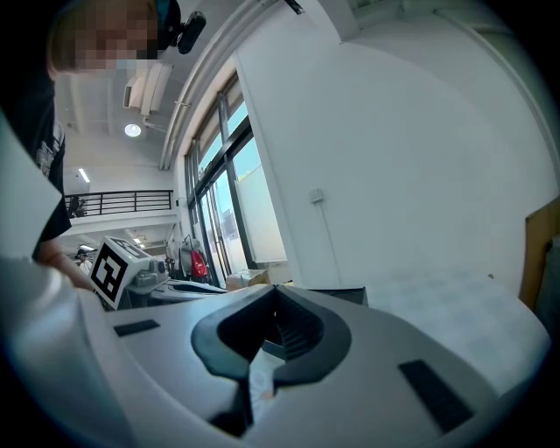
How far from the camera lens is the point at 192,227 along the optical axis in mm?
3343

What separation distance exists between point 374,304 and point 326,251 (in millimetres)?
499

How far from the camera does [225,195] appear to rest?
83.55 inches

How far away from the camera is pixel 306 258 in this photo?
919mm

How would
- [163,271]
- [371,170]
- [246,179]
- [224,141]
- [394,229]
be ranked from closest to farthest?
[163,271] < [394,229] < [371,170] < [246,179] < [224,141]

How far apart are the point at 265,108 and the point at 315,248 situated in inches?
51.85

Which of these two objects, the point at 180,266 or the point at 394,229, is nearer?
the point at 394,229

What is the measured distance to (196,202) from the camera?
9.370 ft

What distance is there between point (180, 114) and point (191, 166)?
4.874ft

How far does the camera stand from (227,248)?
2.203 meters

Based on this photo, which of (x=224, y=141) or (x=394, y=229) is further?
(x=224, y=141)

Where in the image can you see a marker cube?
(113, 269)

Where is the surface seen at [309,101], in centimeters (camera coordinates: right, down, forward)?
(22.0, -88.0, 76.9)

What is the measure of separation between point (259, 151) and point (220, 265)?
2.115 m

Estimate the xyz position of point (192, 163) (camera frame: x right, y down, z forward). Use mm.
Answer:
(-2407, -1618, 3138)

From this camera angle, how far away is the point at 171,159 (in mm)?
3662

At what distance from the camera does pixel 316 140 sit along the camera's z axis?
788 mm

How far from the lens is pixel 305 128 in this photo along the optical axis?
0.822 metres
